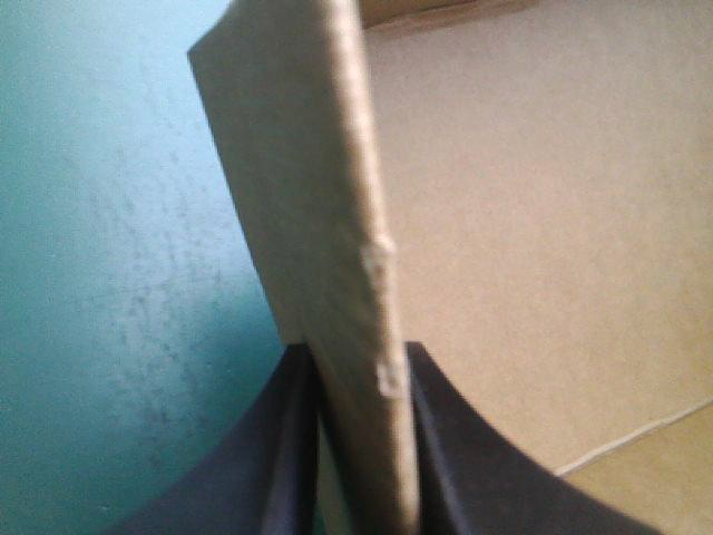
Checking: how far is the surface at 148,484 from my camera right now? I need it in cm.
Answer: 26.2 centimeters
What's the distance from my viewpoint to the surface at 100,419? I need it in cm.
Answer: 26.5 centimeters
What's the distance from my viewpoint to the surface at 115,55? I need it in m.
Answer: 0.330 meters
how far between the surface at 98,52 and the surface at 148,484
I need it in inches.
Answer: 9.4 inches
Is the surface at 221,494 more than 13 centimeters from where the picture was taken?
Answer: no
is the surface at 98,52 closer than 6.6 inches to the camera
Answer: no
